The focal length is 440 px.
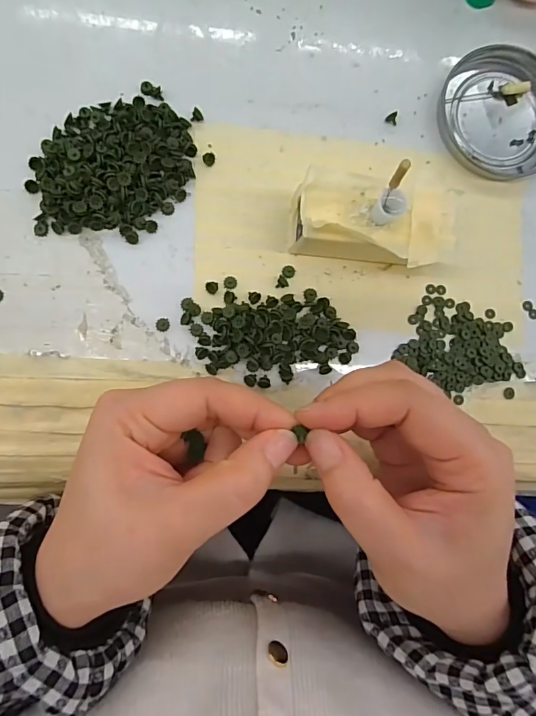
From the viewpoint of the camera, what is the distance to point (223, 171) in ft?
0.806

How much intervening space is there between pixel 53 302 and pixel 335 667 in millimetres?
230

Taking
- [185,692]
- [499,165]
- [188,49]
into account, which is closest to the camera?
[185,692]

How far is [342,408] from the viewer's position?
17.3 centimetres

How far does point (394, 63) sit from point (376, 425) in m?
0.225

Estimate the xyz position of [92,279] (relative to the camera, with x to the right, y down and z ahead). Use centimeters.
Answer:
(-9.5, -4.3, 23.4)

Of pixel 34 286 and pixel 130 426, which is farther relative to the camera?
pixel 34 286

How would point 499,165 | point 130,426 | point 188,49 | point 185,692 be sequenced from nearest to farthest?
point 130,426 < point 185,692 < point 188,49 < point 499,165

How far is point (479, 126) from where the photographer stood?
26.7 cm

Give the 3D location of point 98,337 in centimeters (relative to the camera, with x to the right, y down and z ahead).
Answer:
(-9.1, -1.1, 23.4)

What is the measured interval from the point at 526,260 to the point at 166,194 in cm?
21.7

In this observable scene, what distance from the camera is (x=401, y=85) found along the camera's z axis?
0.862 feet

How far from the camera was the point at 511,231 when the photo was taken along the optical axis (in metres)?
0.270

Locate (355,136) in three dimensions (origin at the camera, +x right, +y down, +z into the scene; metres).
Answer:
(0.052, -0.131, 0.258)

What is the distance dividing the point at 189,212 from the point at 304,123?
3.40 inches

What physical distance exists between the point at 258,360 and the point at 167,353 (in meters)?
0.050

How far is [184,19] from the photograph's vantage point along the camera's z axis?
245 mm

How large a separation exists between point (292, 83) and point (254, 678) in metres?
0.311

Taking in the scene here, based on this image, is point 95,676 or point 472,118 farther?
point 472,118

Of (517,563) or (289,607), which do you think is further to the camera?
(289,607)

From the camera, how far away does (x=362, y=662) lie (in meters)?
0.230

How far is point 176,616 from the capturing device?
232mm

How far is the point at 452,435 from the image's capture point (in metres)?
0.172
